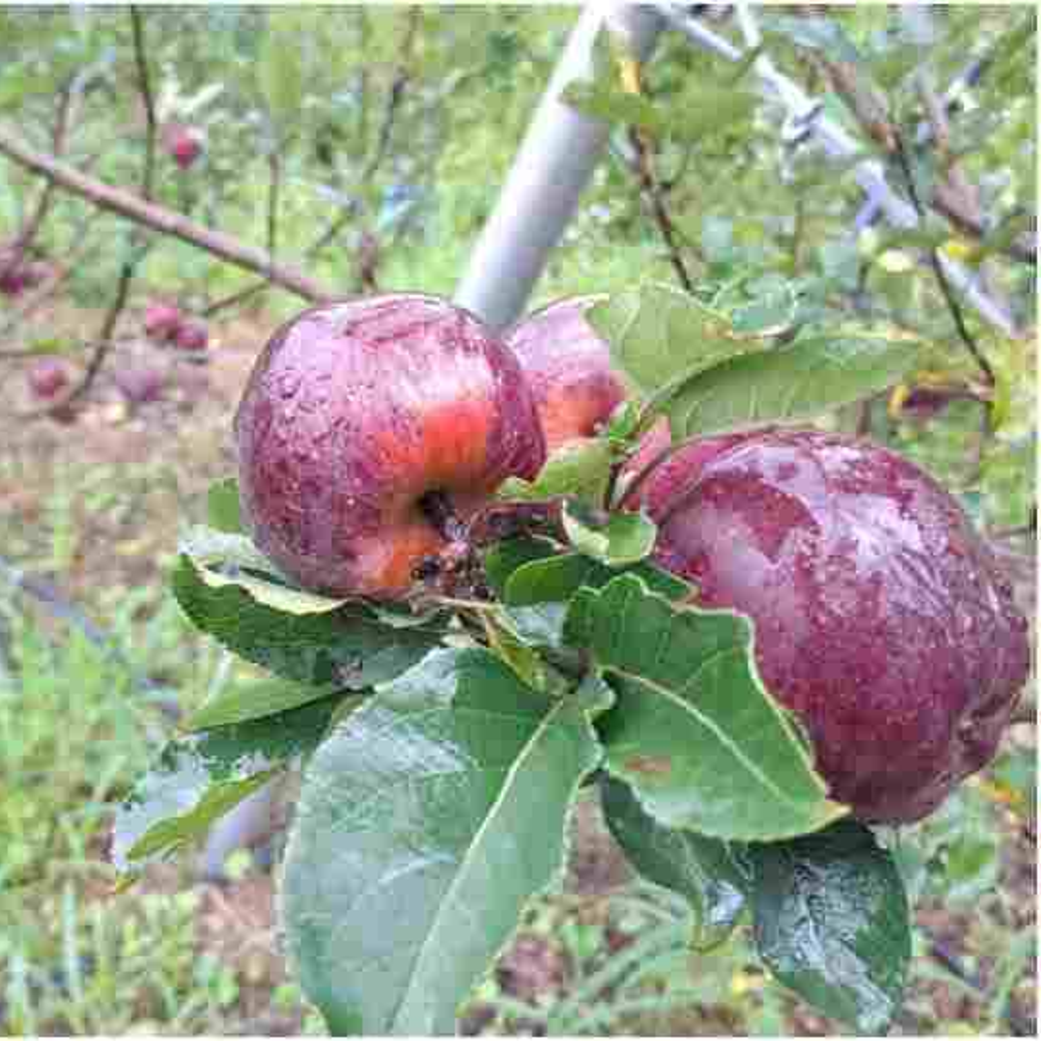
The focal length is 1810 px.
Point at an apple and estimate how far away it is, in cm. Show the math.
Location: (854, 604)
Edge pixels: (716, 438), (982, 766)
Apparent size = sqrt((982 - 716)**2 + (766 - 438)**2) = 422 px
Physical size ~ 8.5 cm
Depth = focal length * physical size / apparent size = 1810 * 8.5 / 422 = 36.5 cm
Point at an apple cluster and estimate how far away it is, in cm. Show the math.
Location: (721, 519)
Edge pixels: (259, 369), (1022, 675)
Apparent size = sqrt((1022 - 259)**2 + (675 - 369)**2) = 822 px
Physical size ~ 16.8 cm
Depth = focal length * physical size / apparent size = 1810 * 16.8 / 822 = 37.0 cm
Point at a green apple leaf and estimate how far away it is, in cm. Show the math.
Location: (427, 839)
Edge pixels: (330, 1028), (511, 673)
Apparent size = sqrt((511 - 330)**2 + (1028 - 673)**2) = 398 px
Physical size ~ 7.3 cm
Depth = focal length * physical size / apparent size = 1810 * 7.3 / 398 = 33.2 cm
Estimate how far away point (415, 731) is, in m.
0.34
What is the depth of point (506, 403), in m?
0.37
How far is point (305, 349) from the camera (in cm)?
37.6
